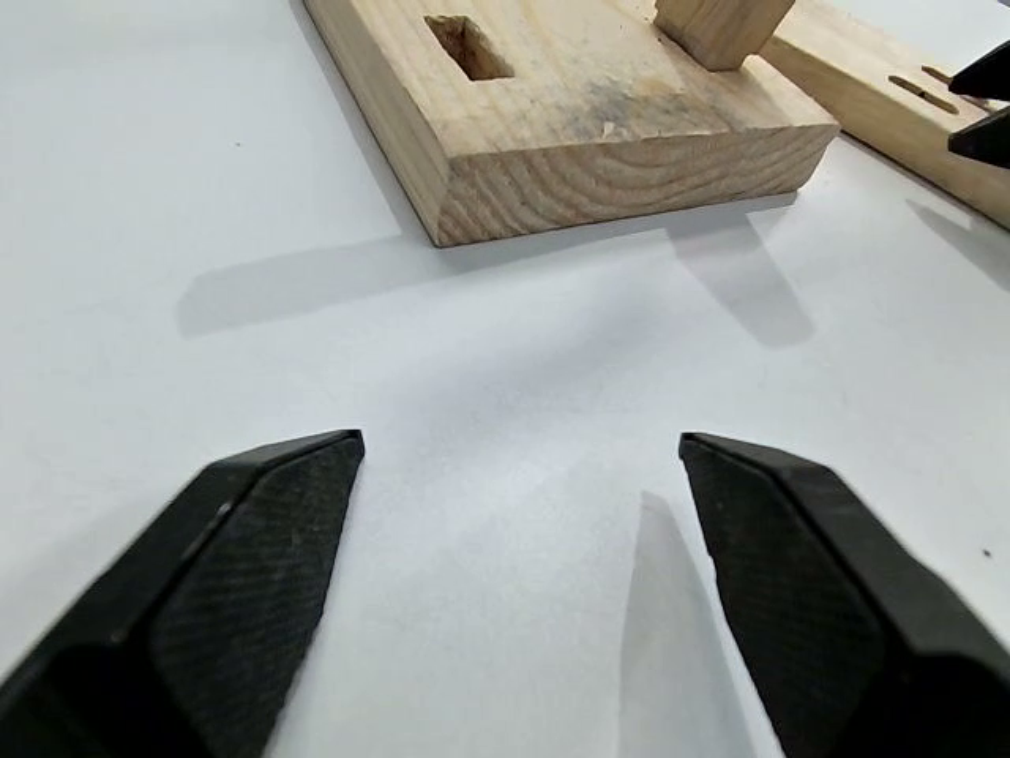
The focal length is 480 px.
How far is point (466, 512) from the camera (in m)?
0.099
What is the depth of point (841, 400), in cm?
13.7
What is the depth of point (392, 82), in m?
0.134
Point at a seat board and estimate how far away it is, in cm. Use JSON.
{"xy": [598, 112], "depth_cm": 13.9}
